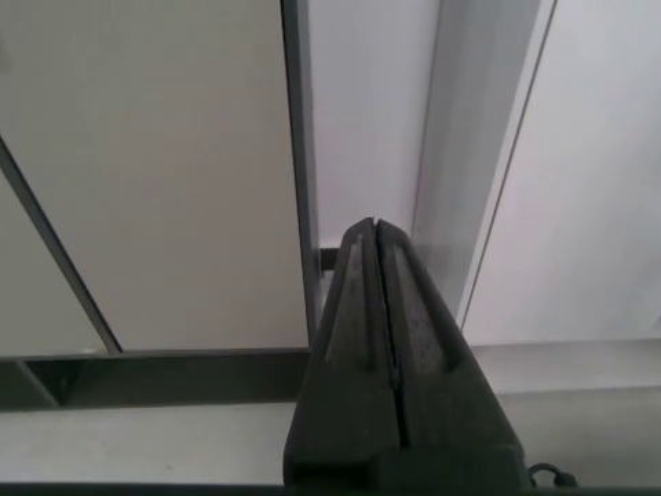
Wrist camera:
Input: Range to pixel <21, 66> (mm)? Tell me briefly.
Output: The distance between the lens and pixel <21, 66> is 289 mm.
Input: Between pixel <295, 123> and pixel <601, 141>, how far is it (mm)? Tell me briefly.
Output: The distance separating pixel <601, 141> and pixel <295, 123> is roughly 224 mm.
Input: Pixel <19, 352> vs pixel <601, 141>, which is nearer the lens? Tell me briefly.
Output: From the camera's viewpoint, the closer of pixel <19, 352> and pixel <601, 141> is pixel <601, 141>.
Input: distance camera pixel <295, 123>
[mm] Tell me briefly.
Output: From where the picture was taken, pixel <295, 123> is about 317 mm away.
